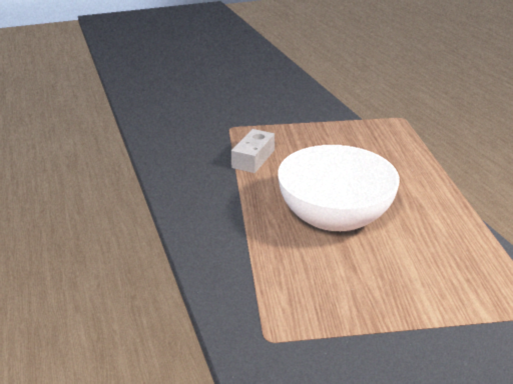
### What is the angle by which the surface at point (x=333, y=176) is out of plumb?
About 39 degrees.

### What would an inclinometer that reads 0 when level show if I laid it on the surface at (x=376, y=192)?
About 51 degrees.

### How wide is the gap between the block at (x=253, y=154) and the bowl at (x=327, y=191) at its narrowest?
About 101 mm.

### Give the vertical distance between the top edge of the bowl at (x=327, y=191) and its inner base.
About 75 mm.

